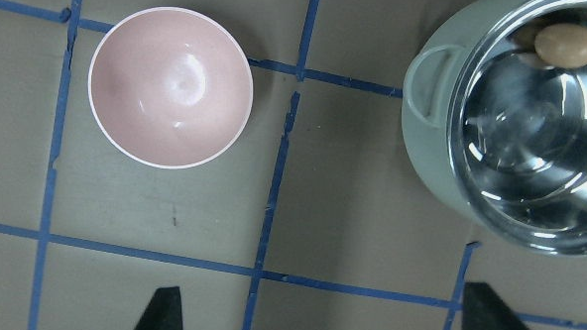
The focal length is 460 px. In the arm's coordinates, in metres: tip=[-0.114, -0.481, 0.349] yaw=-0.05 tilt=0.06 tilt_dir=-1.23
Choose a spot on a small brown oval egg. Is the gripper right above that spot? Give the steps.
Small brown oval egg: at (565, 46)
Going straight down, the gripper lands at: (287, 132)
Offset right in the image ≈ 0.251 m
Offset up in the image ≈ 0.092 m
Image right, in the arm's axes = (cos(yaw), sin(yaw)) = (cos(-0.05), sin(-0.05)) = (0.999, -0.050)
Image up, in the arm's axes = (-sin(yaw), cos(yaw)) = (0.050, 0.999)
Move = offset right · image right + offset up · image up = 0.251 · (0.999, -0.050) + 0.092 · (0.050, 0.999) = (0.255, 0.079) m
New position = tip + move = (-0.114, -0.481) + (0.255, 0.079) = (0.141, -0.402) m
Length of the move = √(0.255² + 0.079²) = 0.267 m
Lined up (within 0.02 m)? 0.267 ≥ 0.02, so no
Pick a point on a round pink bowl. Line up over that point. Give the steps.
Round pink bowl: at (172, 90)
Going straight down, the gripper lands at: (287, 132)
Offset right in the image ≈ -0.123 m
Offset up in the image ≈ 0.049 m
Image right, in the arm's axes = (cos(yaw), sin(yaw)) = (cos(-0.05), sin(-0.05)) = (0.999, -0.050)
Image up, in the arm's axes = (-sin(yaw), cos(yaw)) = (0.050, 0.999)
Move = offset right · image right + offset up · image up = -0.123 · (0.999, -0.050) + 0.049 · (0.050, 0.999) = (-0.120, 0.055) m
New position = tip + move = (-0.114, -0.481) + (-0.120, 0.055) = (-0.234, -0.426) m
Length of the move = √((-0.120)² + 0.055²) = 0.132 m
Lined up to begin with (within 0.02 m)? 0.132 ≥ 0.02, so no
